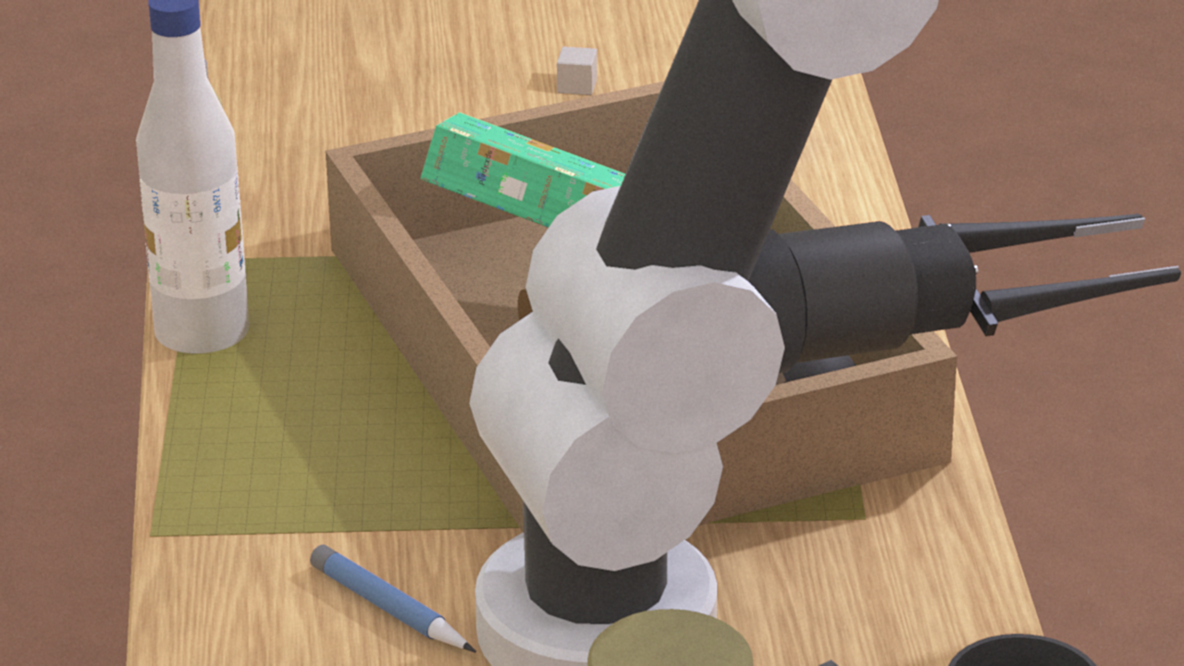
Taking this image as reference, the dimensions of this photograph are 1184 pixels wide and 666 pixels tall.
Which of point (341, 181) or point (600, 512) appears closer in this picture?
point (600, 512)

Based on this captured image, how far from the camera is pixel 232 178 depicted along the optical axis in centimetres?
205.7

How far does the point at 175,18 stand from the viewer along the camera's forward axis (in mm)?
1993

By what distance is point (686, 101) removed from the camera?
1684 millimetres

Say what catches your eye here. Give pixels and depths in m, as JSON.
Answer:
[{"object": "cube", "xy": [576, 70], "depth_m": 2.376}]

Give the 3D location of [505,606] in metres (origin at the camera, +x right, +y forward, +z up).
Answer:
(-0.047, 1.819, -0.148)

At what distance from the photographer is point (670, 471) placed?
174.5 centimetres

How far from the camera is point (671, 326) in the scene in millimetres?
1697

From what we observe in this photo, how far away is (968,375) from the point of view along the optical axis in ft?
11.11

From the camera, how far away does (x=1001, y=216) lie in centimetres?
365.3

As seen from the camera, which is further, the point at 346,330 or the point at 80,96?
the point at 80,96

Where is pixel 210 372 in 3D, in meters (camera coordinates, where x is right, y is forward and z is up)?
(-0.237, 2.083, -0.024)

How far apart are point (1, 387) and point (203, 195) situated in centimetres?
139.9

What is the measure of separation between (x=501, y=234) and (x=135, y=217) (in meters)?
1.52

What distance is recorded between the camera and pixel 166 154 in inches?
79.85

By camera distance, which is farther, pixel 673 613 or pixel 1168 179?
pixel 1168 179

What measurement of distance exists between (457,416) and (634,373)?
0.33 metres

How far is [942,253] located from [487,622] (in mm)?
315
